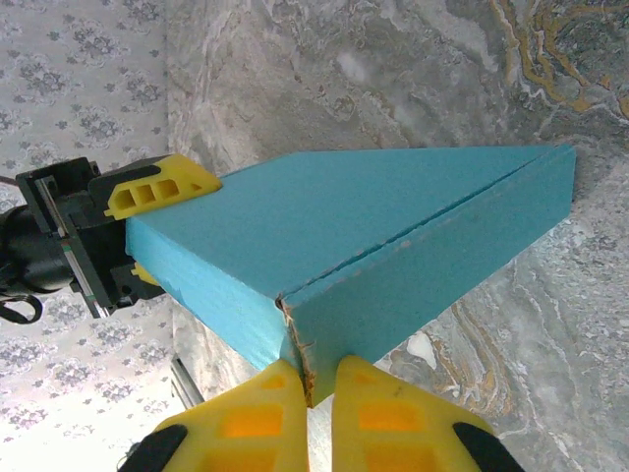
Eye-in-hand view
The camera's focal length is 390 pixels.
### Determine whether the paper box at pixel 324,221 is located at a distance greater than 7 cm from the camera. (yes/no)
yes

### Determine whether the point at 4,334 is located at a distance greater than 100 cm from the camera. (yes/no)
no

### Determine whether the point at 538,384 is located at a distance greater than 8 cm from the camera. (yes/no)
yes

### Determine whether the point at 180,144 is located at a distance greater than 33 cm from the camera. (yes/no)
yes

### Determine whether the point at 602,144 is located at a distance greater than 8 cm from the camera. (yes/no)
yes

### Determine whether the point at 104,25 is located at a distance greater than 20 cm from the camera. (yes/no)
yes

